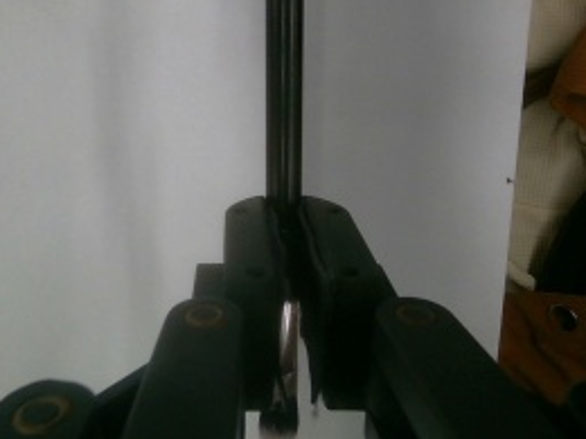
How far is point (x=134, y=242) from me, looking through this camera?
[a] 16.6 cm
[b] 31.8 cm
[a]
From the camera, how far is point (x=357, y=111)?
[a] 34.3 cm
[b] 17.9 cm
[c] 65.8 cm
[b]
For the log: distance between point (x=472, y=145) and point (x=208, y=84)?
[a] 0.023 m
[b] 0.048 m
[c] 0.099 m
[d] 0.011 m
[c]
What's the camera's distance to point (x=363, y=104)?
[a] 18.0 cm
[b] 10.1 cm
[a]
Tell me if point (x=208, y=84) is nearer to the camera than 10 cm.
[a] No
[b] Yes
[a]
